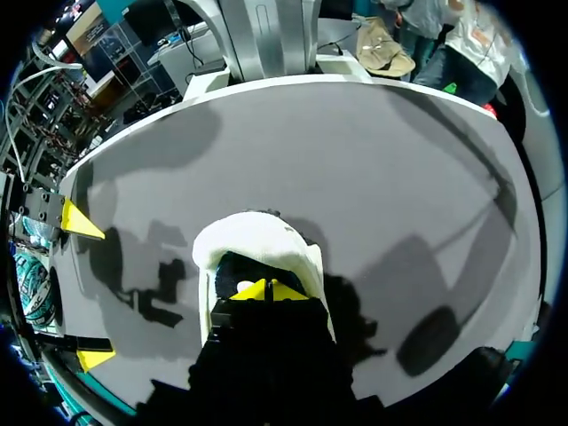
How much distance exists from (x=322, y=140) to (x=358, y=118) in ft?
0.245

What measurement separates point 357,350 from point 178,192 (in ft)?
0.943

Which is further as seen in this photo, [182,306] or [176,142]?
[176,142]

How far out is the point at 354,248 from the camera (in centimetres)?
17.9

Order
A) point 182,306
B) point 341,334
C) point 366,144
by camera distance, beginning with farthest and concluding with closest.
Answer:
point 366,144
point 182,306
point 341,334

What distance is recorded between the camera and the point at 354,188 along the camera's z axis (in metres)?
0.199

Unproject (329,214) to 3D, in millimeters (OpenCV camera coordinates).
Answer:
(55, 2, 193)

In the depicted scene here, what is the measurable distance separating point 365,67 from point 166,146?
136.7 centimetres

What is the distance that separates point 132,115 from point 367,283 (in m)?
2.588

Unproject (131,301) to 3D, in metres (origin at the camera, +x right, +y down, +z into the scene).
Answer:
(-0.210, 0.128, 0.186)

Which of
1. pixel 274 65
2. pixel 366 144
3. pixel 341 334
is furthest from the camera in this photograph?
pixel 274 65

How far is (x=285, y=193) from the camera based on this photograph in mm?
207

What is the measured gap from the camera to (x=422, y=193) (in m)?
0.186

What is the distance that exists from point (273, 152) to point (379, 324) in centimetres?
23.5

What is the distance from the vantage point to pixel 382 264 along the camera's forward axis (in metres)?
0.170

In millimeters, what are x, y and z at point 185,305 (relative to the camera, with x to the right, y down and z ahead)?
(-108, 109, 180)

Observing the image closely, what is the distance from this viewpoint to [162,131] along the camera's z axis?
0.276 metres

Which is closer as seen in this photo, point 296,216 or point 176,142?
point 296,216

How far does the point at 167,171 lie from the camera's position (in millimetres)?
241

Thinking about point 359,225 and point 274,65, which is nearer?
point 359,225

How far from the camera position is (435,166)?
7.63 inches

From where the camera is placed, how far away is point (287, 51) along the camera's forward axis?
41.7cm

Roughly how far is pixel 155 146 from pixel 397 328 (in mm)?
437
